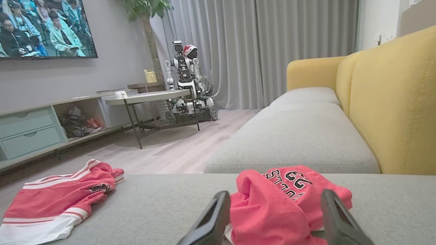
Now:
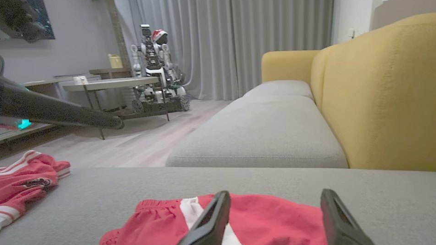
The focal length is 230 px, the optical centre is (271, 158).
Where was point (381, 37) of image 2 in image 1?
[413, 44]
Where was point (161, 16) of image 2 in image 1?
[191, 32]
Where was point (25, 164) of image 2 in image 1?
[88, 171]
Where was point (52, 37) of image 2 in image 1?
[95, 55]
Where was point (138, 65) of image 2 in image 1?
[171, 79]
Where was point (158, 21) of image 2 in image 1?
[189, 37]
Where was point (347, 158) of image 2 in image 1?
[378, 163]
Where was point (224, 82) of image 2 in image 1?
[250, 91]
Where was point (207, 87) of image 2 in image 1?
[233, 97]
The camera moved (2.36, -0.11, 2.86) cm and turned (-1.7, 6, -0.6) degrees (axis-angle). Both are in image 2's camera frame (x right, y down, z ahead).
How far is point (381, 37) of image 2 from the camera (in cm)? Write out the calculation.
In image 1: (413, 44)
Lens distortion: small
Corrected for the turn = (413, 44) rotated by (1.7, -6, 0.6) degrees = (385, 43)
Parallax in y = 43 − 37 = 6 px, too small to triangulate
Depth ≈ 55.1 cm
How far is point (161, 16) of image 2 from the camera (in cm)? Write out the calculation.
In image 1: (191, 32)
Lens distortion: small
Corrected for the turn = (191, 32) rotated by (1.7, -6, 0.6) degrees = (163, 16)
Parallax in x = 163 − 161 = 2 px, too small to triangulate
Depth ≈ 342.1 cm
